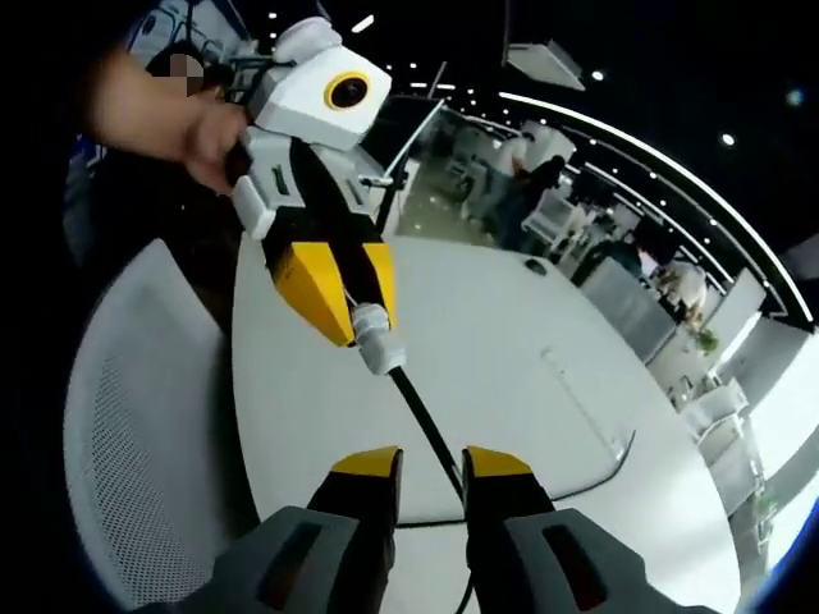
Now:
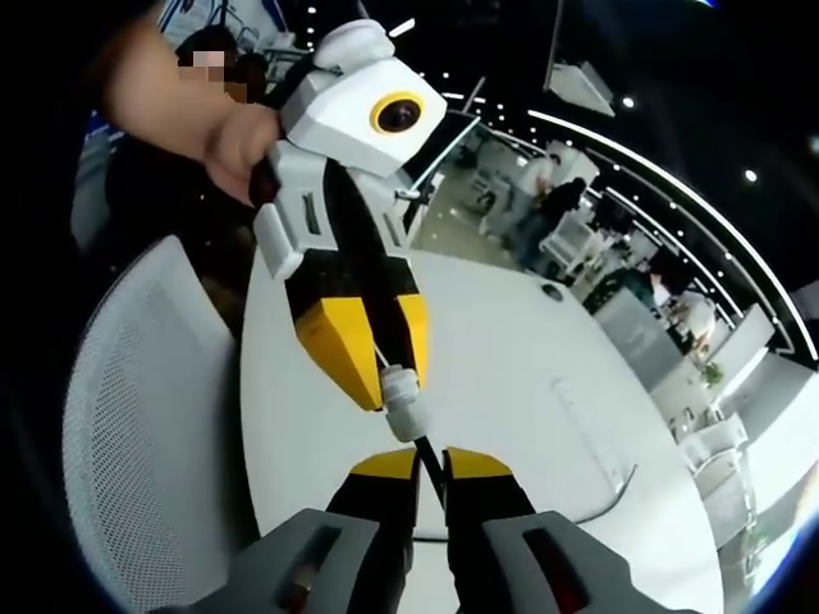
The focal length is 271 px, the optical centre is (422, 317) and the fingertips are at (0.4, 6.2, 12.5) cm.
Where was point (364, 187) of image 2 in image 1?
[326, 159]
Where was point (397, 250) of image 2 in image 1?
[360, 207]
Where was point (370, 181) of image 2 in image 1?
[332, 154]
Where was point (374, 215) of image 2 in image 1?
[337, 180]
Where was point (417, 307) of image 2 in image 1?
[383, 254]
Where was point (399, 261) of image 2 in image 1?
[363, 217]
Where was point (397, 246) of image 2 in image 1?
[360, 204]
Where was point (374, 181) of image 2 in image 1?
[335, 154]
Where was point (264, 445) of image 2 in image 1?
[258, 433]
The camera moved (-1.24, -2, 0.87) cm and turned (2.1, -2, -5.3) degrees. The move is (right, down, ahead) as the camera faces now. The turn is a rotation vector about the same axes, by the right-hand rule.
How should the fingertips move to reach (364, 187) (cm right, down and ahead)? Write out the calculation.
Match in image 1: (326, 159)
Lens distortion: too large to triangulate
Estimated depth ≈ 13.5 cm
Right of the camera ≈ -3.2 cm
Down from the camera ≈ -7.2 cm
From the fingertips = (right, down, depth) - fingertips = (-3.2, -7.2, 13.5) - (0.4, 6.2, 12.5) = (-3.6, -13.4, 1.0) cm
Between the fingers? no
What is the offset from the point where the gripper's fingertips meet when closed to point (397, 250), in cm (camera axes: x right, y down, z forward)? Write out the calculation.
Match in image 1: (360, 207)
Lens distortion: too large to triangulate
Estimated depth ≈ 13.9 cm
Right of the camera = (x - centre x) · depth / focal length = (397 - 422) · 13.9 / 271 = -1.3 cm
Down from the camera = (y - centre y) · depth / focal length = (250 - 317) · 13.9 / 271 = -3.4 cm
From the fingertips = (right, down, depth) - fingertips = (-1.3, -3.4, 13.9) - (0.4, 6.2, 12.5) = (-1.7, -9.6, 1.4) cm
Between the fingers? no
